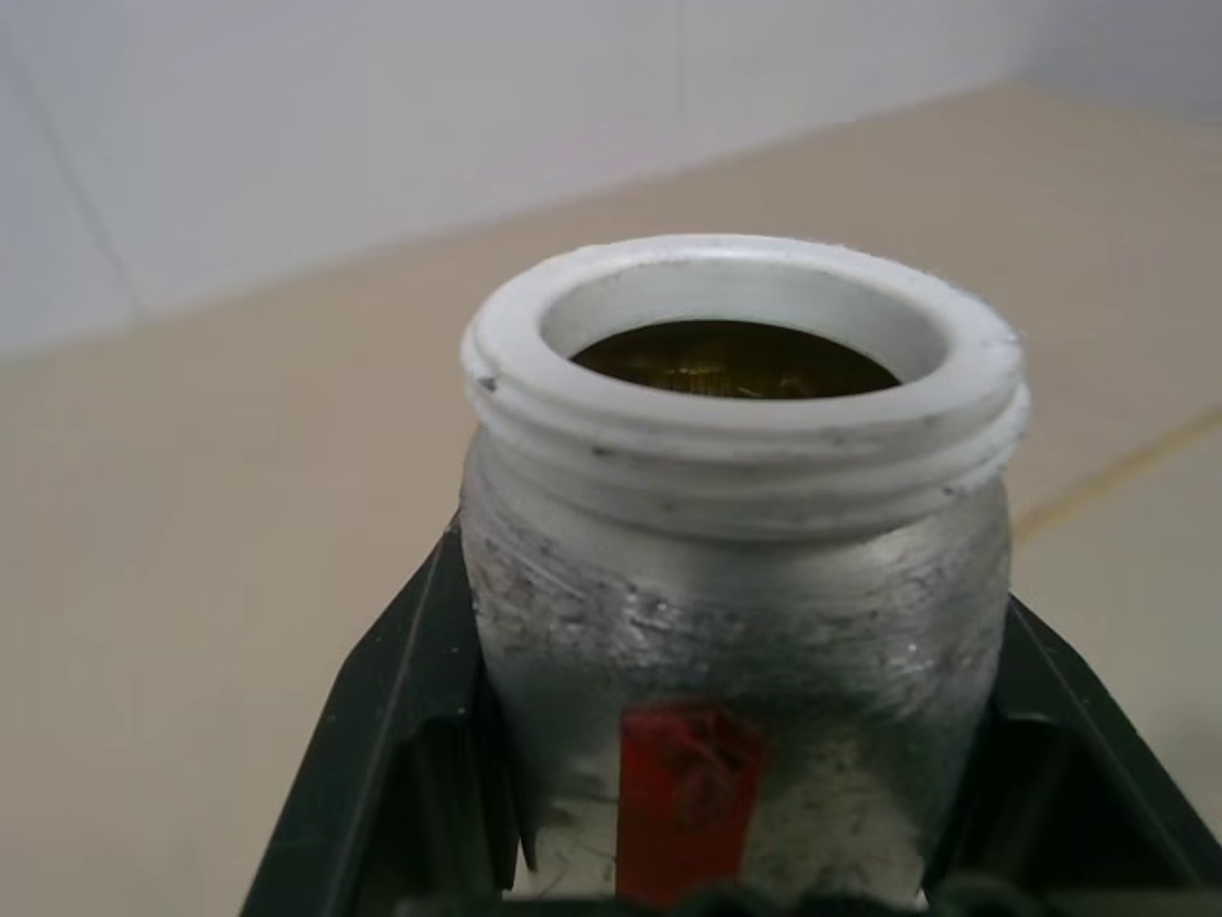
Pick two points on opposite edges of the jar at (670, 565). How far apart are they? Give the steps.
Physical size ≈ 4.3 cm
Edges: (466, 560), (1007, 574)
Size in pixels = sqrt((1007 - 466)^2 + (574 - 560)^2) = 541 px
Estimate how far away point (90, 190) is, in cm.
38.9
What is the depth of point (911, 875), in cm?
6.4
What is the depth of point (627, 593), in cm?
5.4
